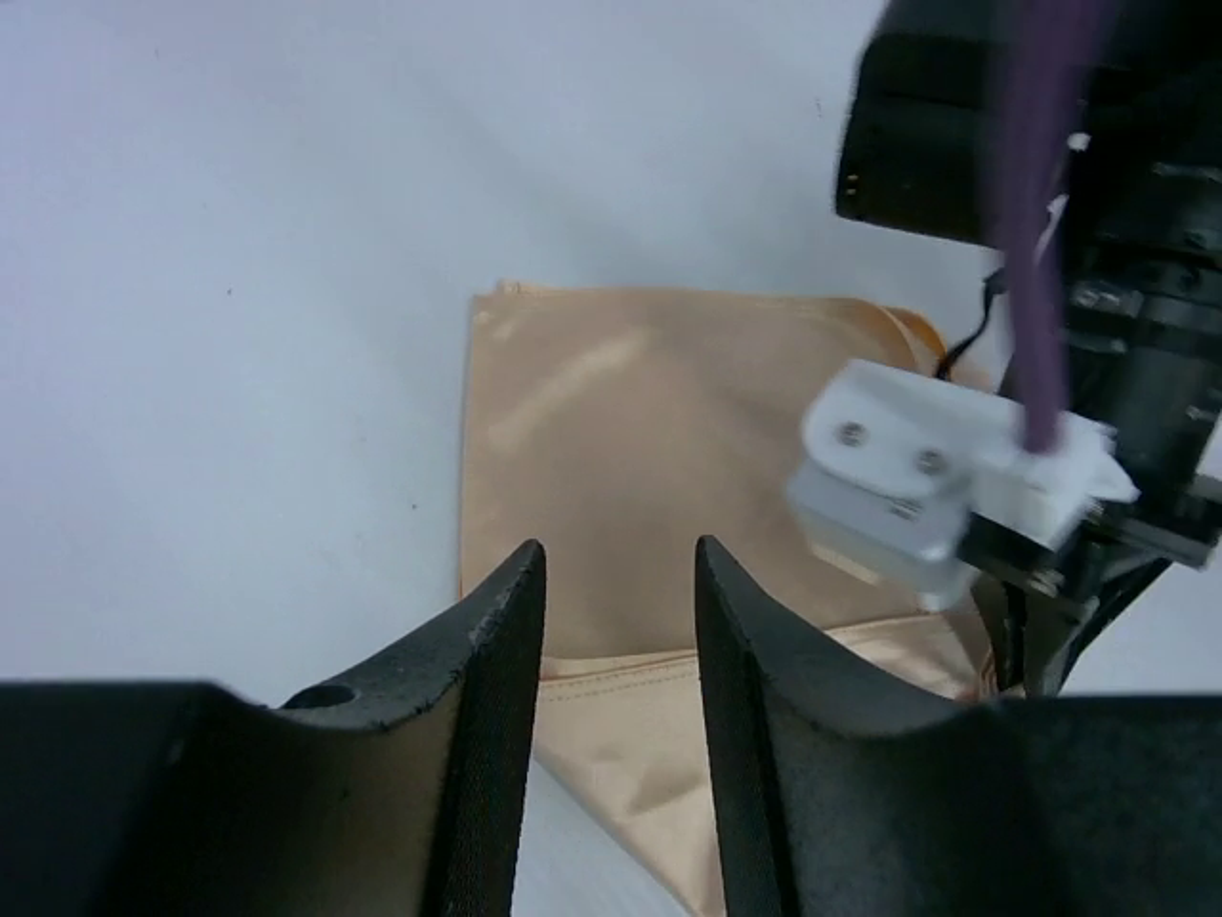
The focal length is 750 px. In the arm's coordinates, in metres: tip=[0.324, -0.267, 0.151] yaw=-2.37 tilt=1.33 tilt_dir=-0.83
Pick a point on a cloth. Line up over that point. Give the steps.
Cloth: at (634, 415)
Where the gripper would land: (570, 675)
Gap right in the picture ≈ 0.024 m
Gap up in the picture ≈ 0.108 m
Picture right, in the arm's axes = (cos(yaw), sin(yaw)) = (cos(-2.37), sin(-2.37)) = (-0.717, -0.697)
Picture up, in the arm's axes = (-sin(yaw), cos(yaw)) = (0.697, -0.717)
Move = gap right * picture right + gap up * picture up = 0.024 * (-0.717, -0.697) + 0.108 * (0.697, -0.717) = (0.058, -0.094) m
Target = tip + move = (0.324, -0.267) + (0.058, -0.094) = (0.382, -0.361) m
Length of the move = sqrt(0.058^2 + (-0.094)^2) = 0.110 m
Lined up before the move (within 0.02 m)? 0.110 >= 0.02, so no
